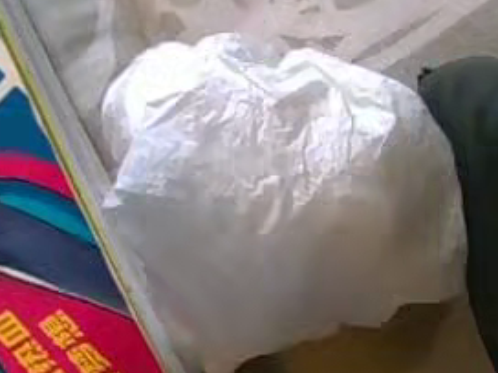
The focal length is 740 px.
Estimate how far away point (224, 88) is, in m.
0.085
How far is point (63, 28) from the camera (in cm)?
12.8
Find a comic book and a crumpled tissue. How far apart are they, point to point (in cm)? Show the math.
Comic book: pixel (48, 260), depth: about 11.7 cm
Crumpled tissue: pixel (279, 194), depth: about 8.5 cm
Difference in the image plane: about 3.4 cm
Depth difference = 11.7 - 8.5 = 3.2 cm
Straight-line distance = sqrt(difference in the image plane^2 + depth difference^2) = sqrt(3.4^2 + 3.2^2) = 4.7 cm
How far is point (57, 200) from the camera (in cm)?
11.8
